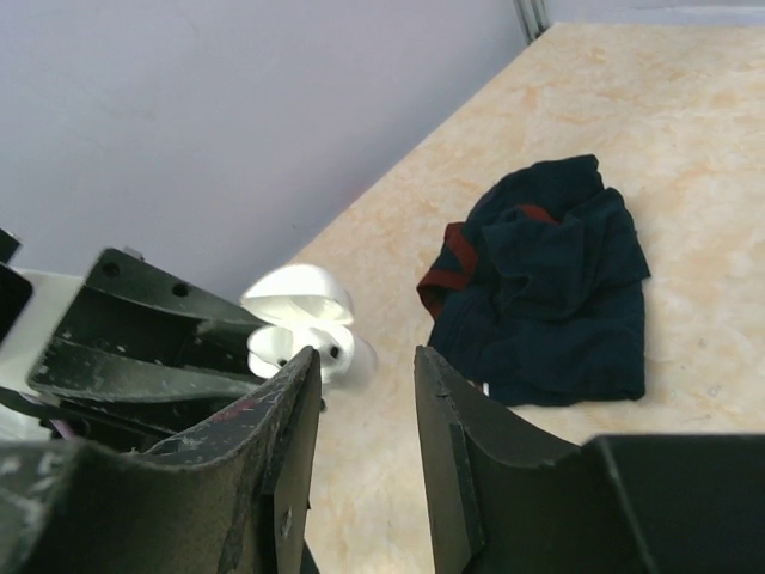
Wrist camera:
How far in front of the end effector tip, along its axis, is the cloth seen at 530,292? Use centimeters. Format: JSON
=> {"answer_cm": 15.3}
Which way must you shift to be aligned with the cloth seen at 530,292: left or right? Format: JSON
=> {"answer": "right"}
